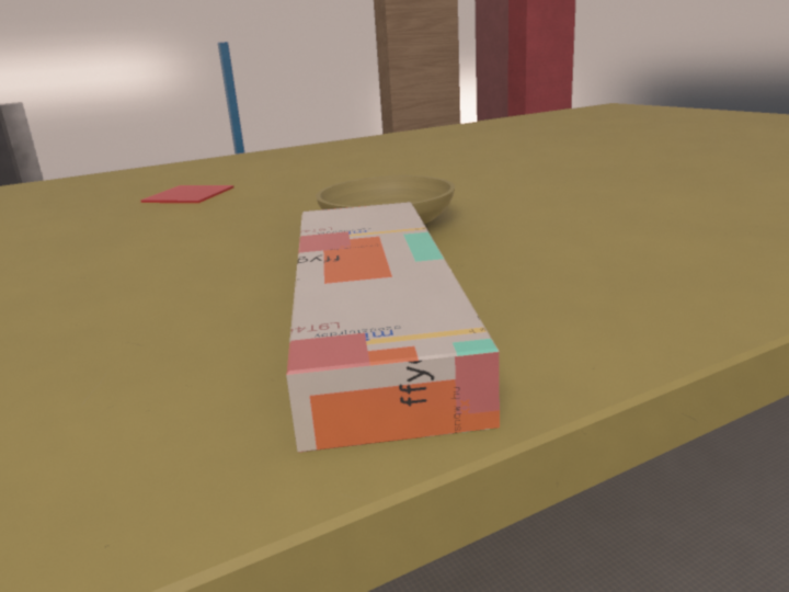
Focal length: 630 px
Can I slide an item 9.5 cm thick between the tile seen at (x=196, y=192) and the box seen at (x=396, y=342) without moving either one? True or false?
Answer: True.
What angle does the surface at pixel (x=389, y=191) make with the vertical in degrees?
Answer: 35
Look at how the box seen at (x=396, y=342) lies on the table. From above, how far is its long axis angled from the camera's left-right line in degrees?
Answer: 84
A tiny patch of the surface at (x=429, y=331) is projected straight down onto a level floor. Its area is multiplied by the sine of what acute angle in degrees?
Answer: 90
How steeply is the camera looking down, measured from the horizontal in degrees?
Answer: 22
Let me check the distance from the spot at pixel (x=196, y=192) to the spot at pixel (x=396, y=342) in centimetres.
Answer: 42.2
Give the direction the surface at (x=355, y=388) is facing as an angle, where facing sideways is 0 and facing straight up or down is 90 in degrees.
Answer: 0
